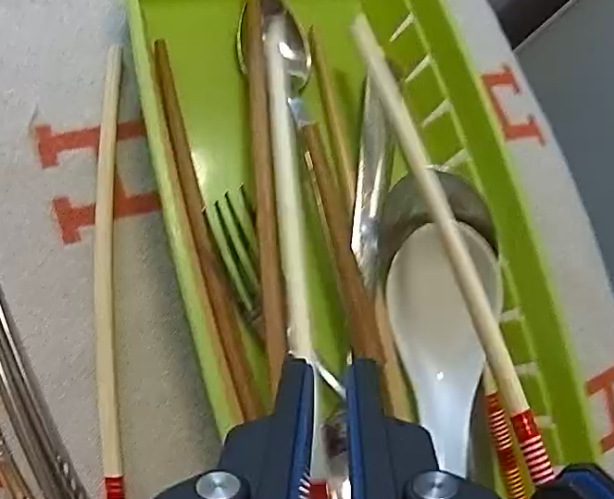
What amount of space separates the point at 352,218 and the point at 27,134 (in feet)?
0.393

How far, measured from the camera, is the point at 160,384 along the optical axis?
0.177m

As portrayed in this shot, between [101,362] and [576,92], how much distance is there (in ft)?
2.018

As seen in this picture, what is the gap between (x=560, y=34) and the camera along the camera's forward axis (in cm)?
60.2

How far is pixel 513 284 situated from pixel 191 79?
14.1 cm

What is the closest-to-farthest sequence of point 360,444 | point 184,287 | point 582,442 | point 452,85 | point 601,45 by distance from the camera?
point 360,444, point 184,287, point 582,442, point 452,85, point 601,45

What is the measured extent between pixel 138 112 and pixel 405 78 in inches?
4.25

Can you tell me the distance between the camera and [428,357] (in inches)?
7.55

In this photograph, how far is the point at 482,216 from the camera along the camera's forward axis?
0.188 m

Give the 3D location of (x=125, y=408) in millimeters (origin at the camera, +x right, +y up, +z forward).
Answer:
(-58, -51, 171)

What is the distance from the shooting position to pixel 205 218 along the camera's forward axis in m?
0.188

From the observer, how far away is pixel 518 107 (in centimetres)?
25.8

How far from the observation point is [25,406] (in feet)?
0.518

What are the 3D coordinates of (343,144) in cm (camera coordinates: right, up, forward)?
(1.3, 3.9, 21.0)

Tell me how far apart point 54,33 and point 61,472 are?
15.8 cm

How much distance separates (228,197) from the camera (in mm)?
195

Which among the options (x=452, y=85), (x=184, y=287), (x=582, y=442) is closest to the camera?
(x=184, y=287)

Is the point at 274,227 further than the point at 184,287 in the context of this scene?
Yes

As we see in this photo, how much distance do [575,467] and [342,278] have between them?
97mm

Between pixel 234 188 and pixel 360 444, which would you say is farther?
pixel 234 188

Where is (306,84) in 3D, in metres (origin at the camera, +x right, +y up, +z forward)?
(-0.001, 0.063, 0.212)

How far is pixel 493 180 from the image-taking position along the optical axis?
7.61 inches

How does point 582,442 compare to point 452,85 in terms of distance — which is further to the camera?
point 452,85
